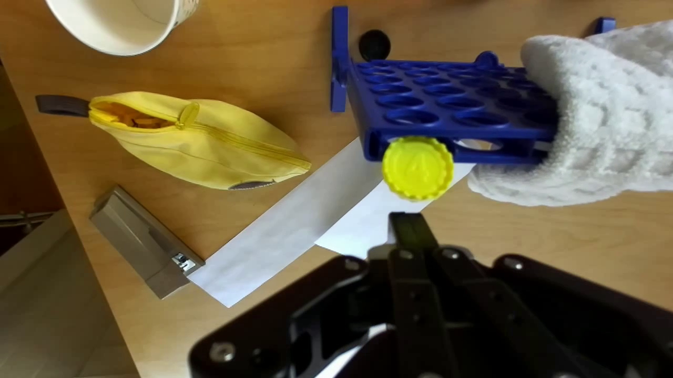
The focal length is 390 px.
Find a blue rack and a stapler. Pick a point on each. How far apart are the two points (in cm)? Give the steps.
Blue rack: at (446, 116), depth: about 19.5 cm
Stapler: at (144, 238), depth: about 43.6 cm
Offset in the image plane: about 28.8 cm
Depth offset = 43.6 - 19.5 = 24.1 cm
Distance = sqrt(offset in the image plane^2 + depth offset^2) = sqrt(28.8^2 + 24.1^2) = 37.6 cm
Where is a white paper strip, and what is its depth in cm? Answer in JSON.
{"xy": [294, 226], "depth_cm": 47.2}
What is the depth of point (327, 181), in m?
0.446
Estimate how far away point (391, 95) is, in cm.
22.6
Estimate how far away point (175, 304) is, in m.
0.527
